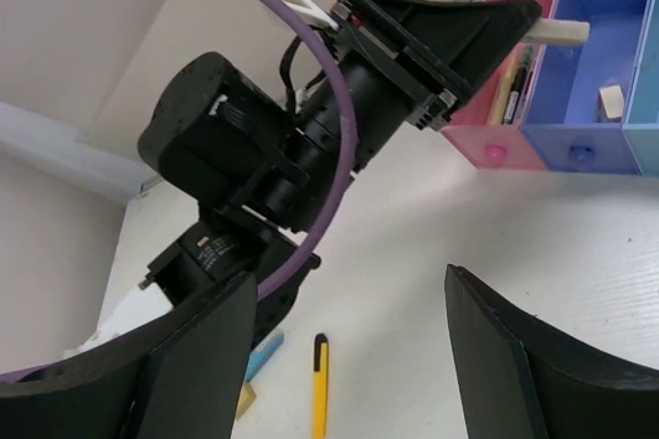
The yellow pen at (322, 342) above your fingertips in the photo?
No.
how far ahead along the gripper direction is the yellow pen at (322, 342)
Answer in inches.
Roughly 5.5 in ahead of the tips.
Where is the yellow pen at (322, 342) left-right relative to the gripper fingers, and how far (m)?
Maybe 0.040 m to the left.
